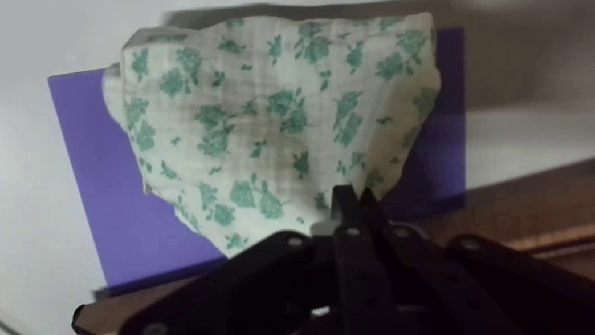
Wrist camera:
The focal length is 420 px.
<question>Find the depth of the spot at pixel (388,236). Answer in inches. Digits only.</question>
<answer>5.0</answer>
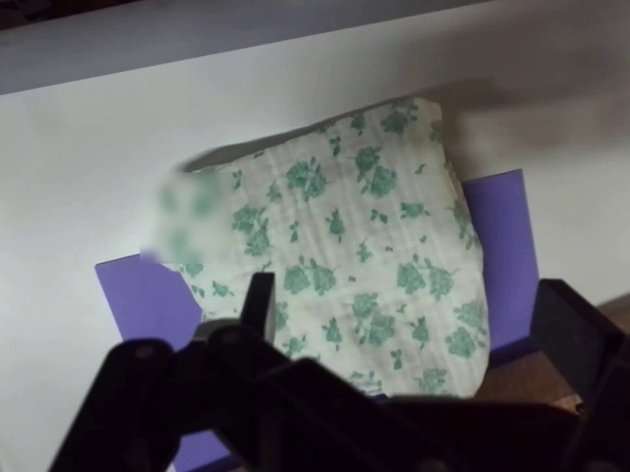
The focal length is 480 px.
<question>Find the depth of the spot at pixel (583,189). Answer in inches. Digits only.</question>
<answer>10.2</answer>
